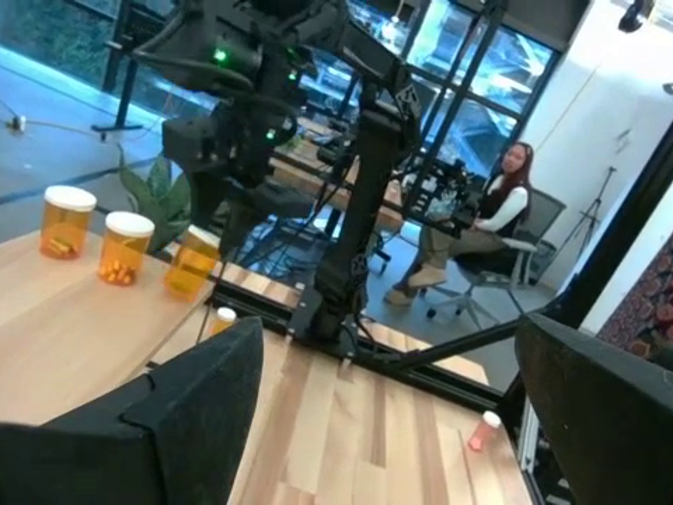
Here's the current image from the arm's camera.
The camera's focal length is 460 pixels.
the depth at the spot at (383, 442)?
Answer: Roughly 25.1 inches.
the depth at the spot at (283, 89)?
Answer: Roughly 16.7 inches.
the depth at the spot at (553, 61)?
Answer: Roughly 173.5 inches.
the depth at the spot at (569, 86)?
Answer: Roughly 174.2 inches.
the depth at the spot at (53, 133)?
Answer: Roughly 146.7 inches.
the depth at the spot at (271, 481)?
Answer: Roughly 19.9 inches.
